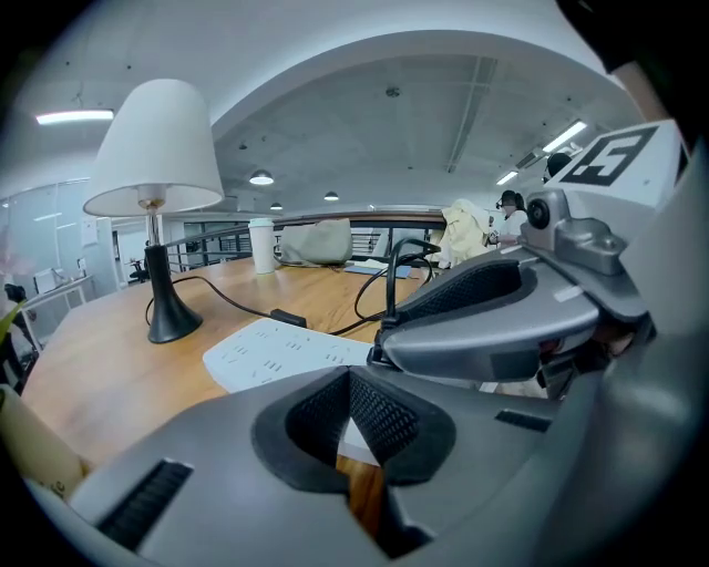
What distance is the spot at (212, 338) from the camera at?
approximately 18.7 cm
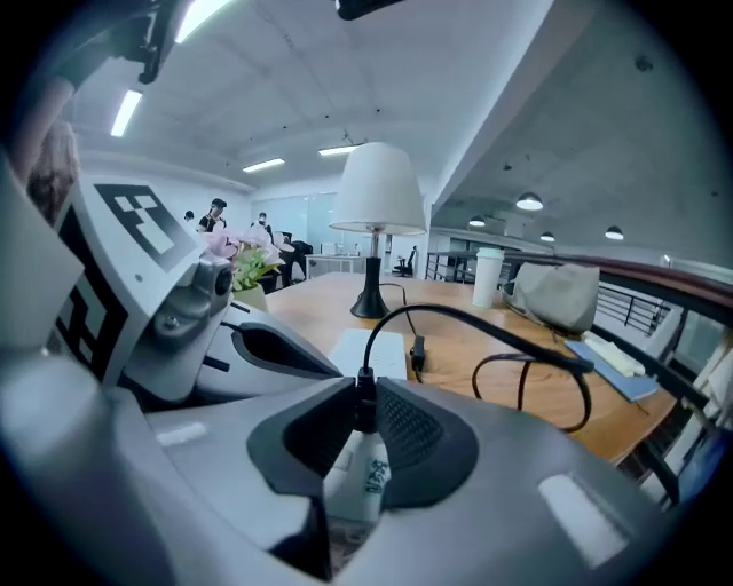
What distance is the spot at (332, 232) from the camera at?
approximately 407.7 cm
